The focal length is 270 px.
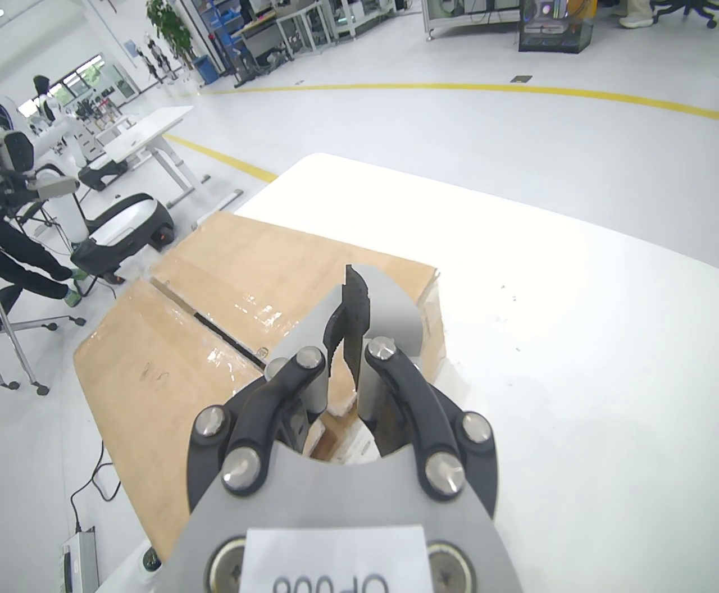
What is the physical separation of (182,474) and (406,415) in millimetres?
174

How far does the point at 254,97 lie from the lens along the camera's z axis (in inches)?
144.87

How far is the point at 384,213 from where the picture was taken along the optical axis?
49.5 cm

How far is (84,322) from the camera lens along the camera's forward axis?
1737mm

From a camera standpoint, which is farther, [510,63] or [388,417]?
[510,63]

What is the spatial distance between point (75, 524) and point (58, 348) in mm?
1261

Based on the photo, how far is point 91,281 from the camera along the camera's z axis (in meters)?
2.073

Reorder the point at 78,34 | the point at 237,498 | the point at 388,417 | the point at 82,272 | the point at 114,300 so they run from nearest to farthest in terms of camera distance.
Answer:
the point at 237,498
the point at 388,417
the point at 114,300
the point at 82,272
the point at 78,34

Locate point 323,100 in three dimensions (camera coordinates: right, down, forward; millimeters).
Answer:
(-276, -1896, 2707)

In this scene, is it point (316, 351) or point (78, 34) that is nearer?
point (316, 351)

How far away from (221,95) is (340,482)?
5941mm

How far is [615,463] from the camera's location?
0.682 ft

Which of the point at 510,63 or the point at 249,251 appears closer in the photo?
the point at 249,251

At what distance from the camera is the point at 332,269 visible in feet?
0.735

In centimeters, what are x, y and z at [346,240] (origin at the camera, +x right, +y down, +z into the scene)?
(-0.8, -8.2, 48.8)

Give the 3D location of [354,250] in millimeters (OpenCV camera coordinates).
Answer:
(3, -30, 230)

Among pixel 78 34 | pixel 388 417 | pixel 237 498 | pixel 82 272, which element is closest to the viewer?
pixel 237 498

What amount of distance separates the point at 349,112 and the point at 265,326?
264.4cm

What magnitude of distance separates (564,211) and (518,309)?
3.490ft

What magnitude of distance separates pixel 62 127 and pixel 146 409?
2007 mm

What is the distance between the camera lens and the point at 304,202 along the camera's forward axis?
604 mm

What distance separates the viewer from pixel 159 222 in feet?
6.188

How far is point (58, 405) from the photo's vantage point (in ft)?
4.514
